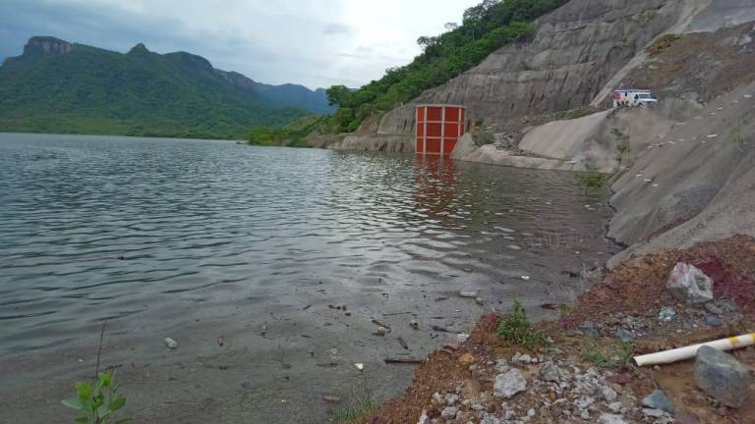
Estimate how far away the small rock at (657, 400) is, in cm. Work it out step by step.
Edge pixels: (641, 401), (673, 409)
Physical size ≈ 30.1 cm
Size in the image = √((673 - 641)² + (409 - 401)²) = 33 px
Focal length ≈ 480 px
Distance = focal length · physical size / size in the image = 480 · 30.1 / 33 = 437.8 cm
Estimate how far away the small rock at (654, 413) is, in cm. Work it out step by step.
Edge pixels: (641, 410), (668, 414)
Physical size ≈ 24.2 cm
Size in the image = √((668 - 641)² + (414 - 410)²) = 27 px
Distance = focal length · physical size / size in the image = 480 · 24.2 / 27 = 430.2 cm
